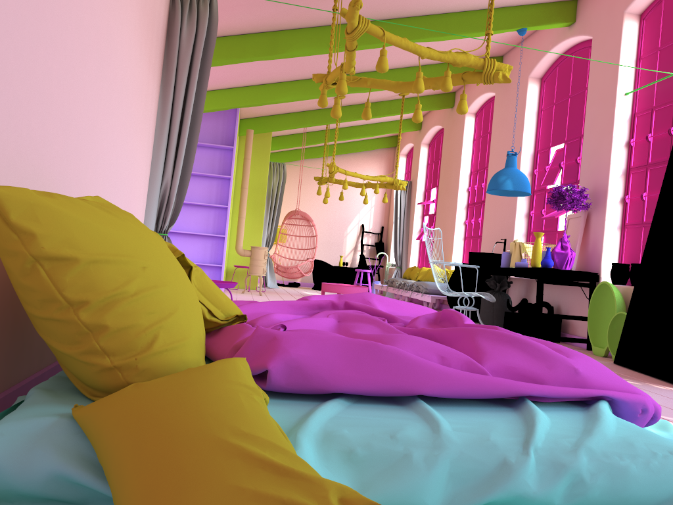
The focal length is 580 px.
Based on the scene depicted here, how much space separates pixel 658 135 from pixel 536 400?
188 inches

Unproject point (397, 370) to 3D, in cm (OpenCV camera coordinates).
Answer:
(19, 35, 182)

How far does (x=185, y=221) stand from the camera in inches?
367

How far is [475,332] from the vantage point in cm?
217

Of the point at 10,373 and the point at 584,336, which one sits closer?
the point at 10,373

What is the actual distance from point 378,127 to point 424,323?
35.5 feet

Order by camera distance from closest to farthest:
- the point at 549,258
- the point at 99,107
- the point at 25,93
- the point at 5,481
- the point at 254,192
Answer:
the point at 5,481 < the point at 25,93 < the point at 99,107 < the point at 549,258 < the point at 254,192

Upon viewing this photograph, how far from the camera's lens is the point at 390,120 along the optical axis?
12.9 metres

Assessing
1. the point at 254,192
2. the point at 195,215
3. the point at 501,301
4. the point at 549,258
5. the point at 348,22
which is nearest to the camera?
the point at 348,22

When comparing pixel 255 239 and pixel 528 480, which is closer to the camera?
pixel 528 480

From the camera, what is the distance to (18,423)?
4.67 ft

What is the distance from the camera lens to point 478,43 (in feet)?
27.0

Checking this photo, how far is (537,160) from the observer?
8124 millimetres

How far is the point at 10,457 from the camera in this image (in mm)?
1353

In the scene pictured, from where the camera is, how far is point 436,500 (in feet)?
4.88

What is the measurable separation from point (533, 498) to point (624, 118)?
5694 mm

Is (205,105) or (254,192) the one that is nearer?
(205,105)

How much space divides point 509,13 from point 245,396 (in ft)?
22.5

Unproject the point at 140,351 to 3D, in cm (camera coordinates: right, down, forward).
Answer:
(-52, 24, 154)

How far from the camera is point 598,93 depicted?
21.2 ft

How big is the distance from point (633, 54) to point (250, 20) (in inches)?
160

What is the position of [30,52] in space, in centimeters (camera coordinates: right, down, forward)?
(-101, -68, 193)

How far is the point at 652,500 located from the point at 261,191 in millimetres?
10306
